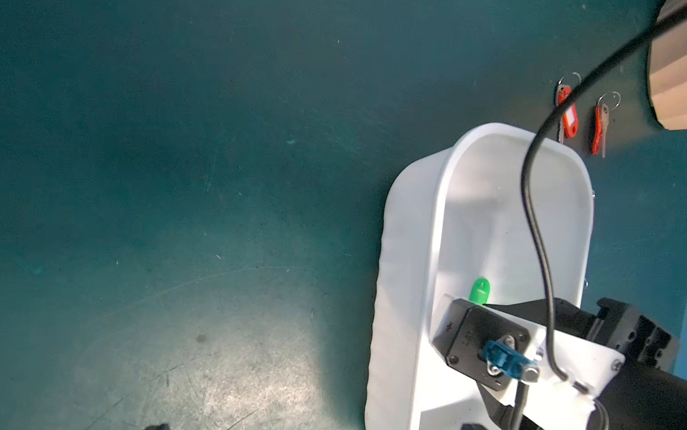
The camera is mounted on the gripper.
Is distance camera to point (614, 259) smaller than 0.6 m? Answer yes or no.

Yes

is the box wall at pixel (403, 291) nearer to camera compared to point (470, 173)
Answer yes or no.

Yes

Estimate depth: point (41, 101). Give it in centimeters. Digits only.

13.5

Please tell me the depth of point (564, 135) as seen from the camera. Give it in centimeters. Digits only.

33.9

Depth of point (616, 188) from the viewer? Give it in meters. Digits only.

0.398

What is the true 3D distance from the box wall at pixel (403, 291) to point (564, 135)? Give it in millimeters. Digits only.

264

